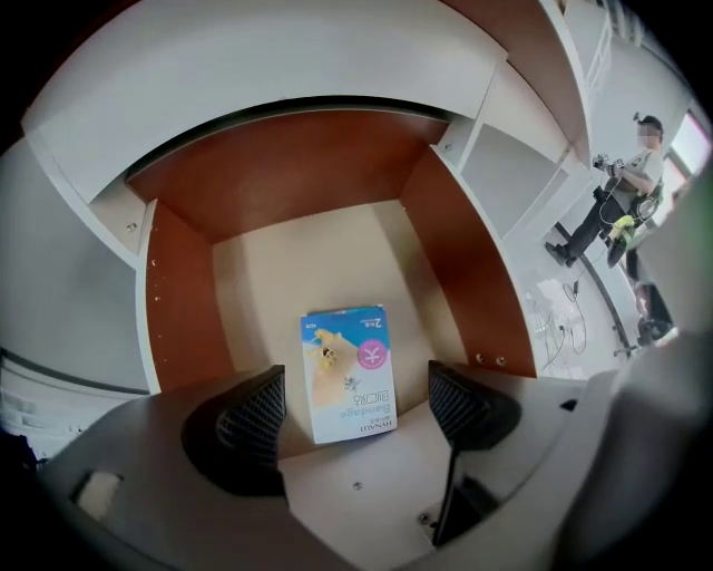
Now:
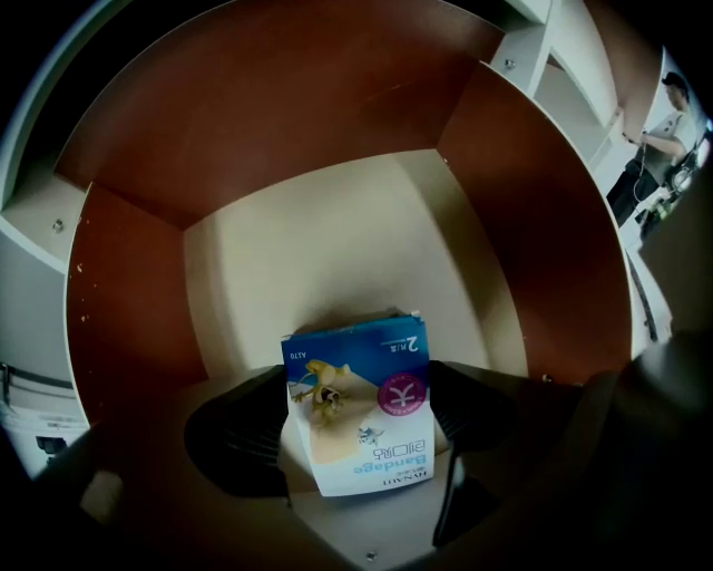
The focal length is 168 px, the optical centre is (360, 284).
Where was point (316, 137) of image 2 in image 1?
[321, 195]
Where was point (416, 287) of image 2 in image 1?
[379, 292]
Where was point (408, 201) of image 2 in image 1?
[377, 237]
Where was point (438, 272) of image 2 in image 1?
[394, 283]
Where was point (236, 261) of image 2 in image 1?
[260, 271]
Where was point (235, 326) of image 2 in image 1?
[257, 315]
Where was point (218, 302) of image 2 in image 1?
[244, 299]
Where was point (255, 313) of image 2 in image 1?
[274, 307]
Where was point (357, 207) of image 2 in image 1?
[344, 241]
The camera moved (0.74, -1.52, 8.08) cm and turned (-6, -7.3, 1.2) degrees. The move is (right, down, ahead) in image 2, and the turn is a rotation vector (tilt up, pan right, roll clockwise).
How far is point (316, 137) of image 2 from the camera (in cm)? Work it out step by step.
In image 1: (321, 195)
Lens distortion: too large to triangulate
Estimated depth ≈ 10.6 cm
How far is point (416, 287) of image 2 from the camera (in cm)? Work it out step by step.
In image 1: (379, 292)
Lens distortion: small
Corrected for the turn = (379, 292) rotated by (6, 7.3, -1.2) degrees = (401, 274)
Shift in x = 401 − 416 = -15 px
Pixels from centre = 401 − 360 = 41 px
Depth = (focal length × move right − pixels from centre × move ahead) / shift = (168 × 0.74 − 41 × 8.08) / (-15) = (124.32 − 331.28) / (-15) = -206.96 / (-15) = 13.8 cm
